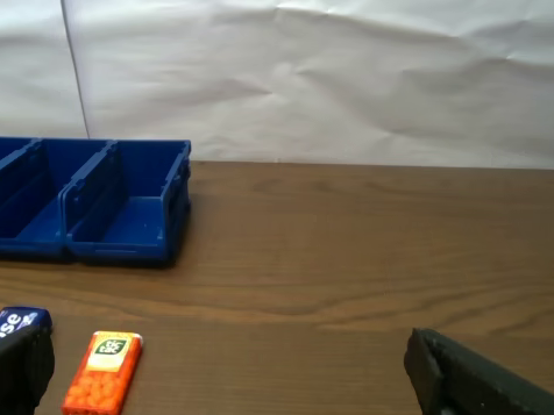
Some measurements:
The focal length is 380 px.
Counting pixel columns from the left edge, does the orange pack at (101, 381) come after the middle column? no
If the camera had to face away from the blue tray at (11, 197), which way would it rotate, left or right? right
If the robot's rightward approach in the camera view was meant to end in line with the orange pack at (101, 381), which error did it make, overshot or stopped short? overshot
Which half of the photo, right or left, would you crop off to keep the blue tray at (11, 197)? right
